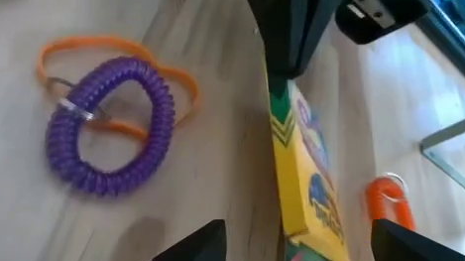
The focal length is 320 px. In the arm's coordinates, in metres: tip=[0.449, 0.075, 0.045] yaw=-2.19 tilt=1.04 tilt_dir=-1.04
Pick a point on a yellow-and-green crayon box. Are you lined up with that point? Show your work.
Yellow-and-green crayon box: at (311, 223)
Going straight down, the gripper lands at: (285, 237)
Gap right in the image ~ 0.011 m
Gap up in the image ~ 0.007 m
Image right, in the arm's axes = (cos(yaw), sin(yaw)) = (cos(-2.19), sin(-2.19)) = (-0.580, -0.814)
Image up, in the arm's axes = (-sin(yaw), cos(yaw)) = (0.814, -0.580)
Move = gap right * image right + gap up * image up = 0.011 * (-0.580, -0.814) + 0.007 * (0.814, -0.580) = (-0.001, -0.013) m
Goal = tip + move = (0.449, 0.075) + (-0.001, -0.013) = (0.448, 0.062) m
Length of the move = sqrt((-0.001)**2 + (-0.013)**2) = 0.013 m
Lined up (within 0.02 m)? 0.013 < 0.02, so yes
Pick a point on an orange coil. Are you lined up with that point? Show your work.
Orange coil: at (384, 191)
Going straight down, the gripper lands at: (285, 237)
Gap right in the image ~ 0.121 m
Gap up in the image ~ 0.074 m
Image right, in the arm's axes = (cos(yaw), sin(yaw)) = (cos(-2.19), sin(-2.19)) = (-0.580, -0.814)
Image up, in the arm's axes = (-sin(yaw), cos(yaw)) = (0.814, -0.580)
Move = gap right * image right + gap up * image up = 0.121 * (-0.580, -0.814) + 0.074 * (0.814, -0.580) = (-0.010, -0.141) m
Goal = tip + move = (0.449, 0.075) + (-0.010, -0.141) = (0.439, -0.066) m
Length of the move = sqrt((-0.010)**2 + (-0.141)**2) = 0.141 m
Lined up (within 0.02 m)? 0.141 >= 0.02, so no
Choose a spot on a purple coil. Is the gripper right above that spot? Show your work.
Purple coil: at (97, 182)
Going straight down, the gripper lands at: (285, 237)
Gap right in the image ~ -0.063 m
Gap up in the image ~ 0.016 m
Image right, in the arm's axes = (cos(yaw), sin(yaw)) = (cos(-2.19), sin(-2.19)) = (-0.580, -0.814)
Image up, in the arm's axes = (-sin(yaw), cos(yaw)) = (0.814, -0.580)
Move = gap right * image right + gap up * image up = -0.063 * (-0.580, -0.814) + 0.016 * (0.814, -0.580) = (0.050, 0.042) m
Goal = tip + move = (0.449, 0.075) + (0.050, 0.042) = (0.499, 0.117) m
Length of the move = sqrt(0.050**2 + 0.042**2) = 0.065 m
Lined up (within 0.02 m)? 0.065 >= 0.02, so no
